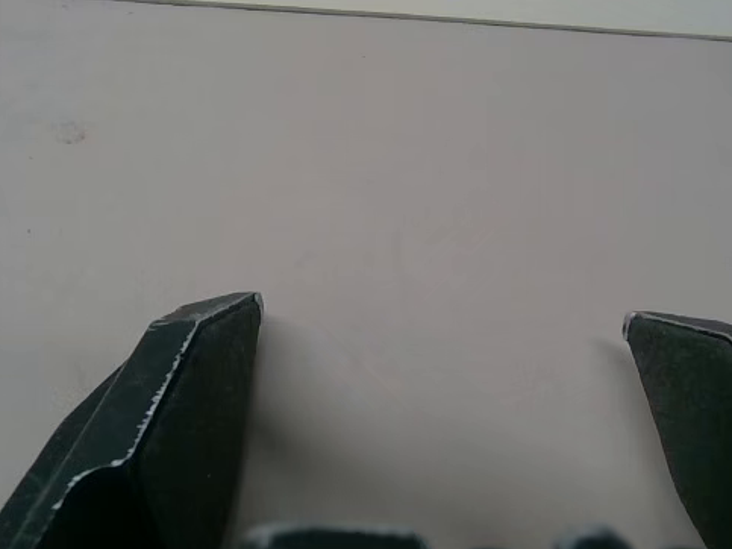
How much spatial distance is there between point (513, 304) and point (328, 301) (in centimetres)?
3.6

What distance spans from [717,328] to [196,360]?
0.218 feet

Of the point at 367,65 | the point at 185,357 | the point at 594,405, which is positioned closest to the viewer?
the point at 185,357

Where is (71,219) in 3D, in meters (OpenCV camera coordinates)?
(-0.059, -0.011, 0.124)

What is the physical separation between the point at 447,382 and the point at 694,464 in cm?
4.0

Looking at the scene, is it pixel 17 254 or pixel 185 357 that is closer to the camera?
pixel 185 357

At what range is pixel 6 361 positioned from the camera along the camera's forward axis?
100mm

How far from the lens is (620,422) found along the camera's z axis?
10.1 cm

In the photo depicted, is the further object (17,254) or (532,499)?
(17,254)

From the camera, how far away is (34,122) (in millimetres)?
143

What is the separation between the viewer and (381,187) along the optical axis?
0.138 metres

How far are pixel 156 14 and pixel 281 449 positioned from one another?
14.2 centimetres

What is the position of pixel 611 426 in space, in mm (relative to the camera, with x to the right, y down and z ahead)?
(42, 26, 100)

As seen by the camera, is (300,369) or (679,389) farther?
(300,369)

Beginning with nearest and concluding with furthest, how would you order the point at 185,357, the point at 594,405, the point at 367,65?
the point at 185,357 → the point at 594,405 → the point at 367,65

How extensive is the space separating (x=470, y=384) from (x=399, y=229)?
0.040 meters

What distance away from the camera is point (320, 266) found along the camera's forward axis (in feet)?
0.394

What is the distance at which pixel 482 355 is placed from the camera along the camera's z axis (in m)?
0.108

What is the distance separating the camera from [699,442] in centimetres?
7.7

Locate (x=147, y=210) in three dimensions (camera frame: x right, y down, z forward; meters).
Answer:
(-0.045, -0.013, 0.127)

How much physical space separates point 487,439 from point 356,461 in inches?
0.85

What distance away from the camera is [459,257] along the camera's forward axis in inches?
4.92

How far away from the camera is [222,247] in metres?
0.121
